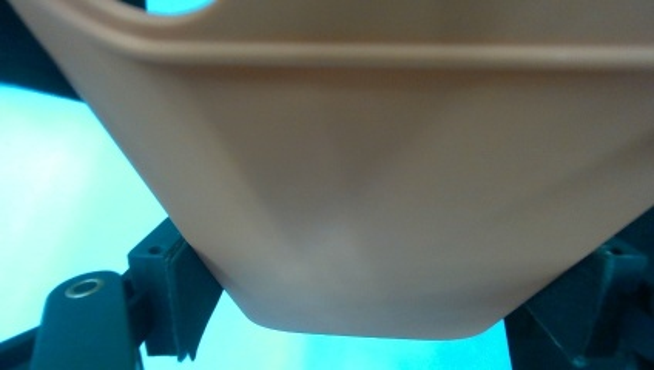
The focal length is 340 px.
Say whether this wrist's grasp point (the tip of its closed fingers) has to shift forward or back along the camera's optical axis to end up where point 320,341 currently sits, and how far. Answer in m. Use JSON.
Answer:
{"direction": "forward", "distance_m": 0.053}

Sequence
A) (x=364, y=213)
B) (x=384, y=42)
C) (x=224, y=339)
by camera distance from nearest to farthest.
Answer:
(x=384, y=42) → (x=364, y=213) → (x=224, y=339)

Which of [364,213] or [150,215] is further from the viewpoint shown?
[150,215]

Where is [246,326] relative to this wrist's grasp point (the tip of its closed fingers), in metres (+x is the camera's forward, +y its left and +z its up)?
(0.058, 0.051, -0.065)

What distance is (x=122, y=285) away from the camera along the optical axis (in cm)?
6.5

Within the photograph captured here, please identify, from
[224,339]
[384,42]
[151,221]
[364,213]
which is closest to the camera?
[384,42]

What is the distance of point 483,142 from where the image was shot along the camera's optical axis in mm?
42

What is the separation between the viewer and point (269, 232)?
0.200 feet

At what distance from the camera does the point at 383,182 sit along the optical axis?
4.8cm

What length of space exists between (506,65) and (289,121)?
2.4 centimetres

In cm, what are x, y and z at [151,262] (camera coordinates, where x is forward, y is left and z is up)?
(6.5, 3.4, -1.5)

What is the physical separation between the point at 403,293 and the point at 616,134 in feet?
0.170

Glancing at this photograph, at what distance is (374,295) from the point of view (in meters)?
0.079

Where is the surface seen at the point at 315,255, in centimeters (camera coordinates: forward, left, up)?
(6.6, 0.2, -1.4)

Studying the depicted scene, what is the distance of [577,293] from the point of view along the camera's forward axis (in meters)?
0.065

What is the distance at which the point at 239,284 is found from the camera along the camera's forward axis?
0.082 m

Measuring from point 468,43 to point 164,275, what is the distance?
0.214 feet

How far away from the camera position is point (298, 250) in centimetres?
6.5

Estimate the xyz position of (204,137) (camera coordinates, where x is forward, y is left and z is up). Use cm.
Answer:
(4.4, 1.6, 0.6)

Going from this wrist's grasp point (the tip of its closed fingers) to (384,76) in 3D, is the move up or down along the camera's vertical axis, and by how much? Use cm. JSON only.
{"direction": "up", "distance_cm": 1.9}

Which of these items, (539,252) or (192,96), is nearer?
(192,96)

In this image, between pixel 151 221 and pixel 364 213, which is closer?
pixel 364 213

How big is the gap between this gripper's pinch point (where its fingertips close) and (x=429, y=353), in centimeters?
9.9

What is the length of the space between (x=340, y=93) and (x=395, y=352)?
160 millimetres

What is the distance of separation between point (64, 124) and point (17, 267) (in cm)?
10.6

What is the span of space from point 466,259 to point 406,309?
2.8 centimetres

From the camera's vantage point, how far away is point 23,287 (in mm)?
184
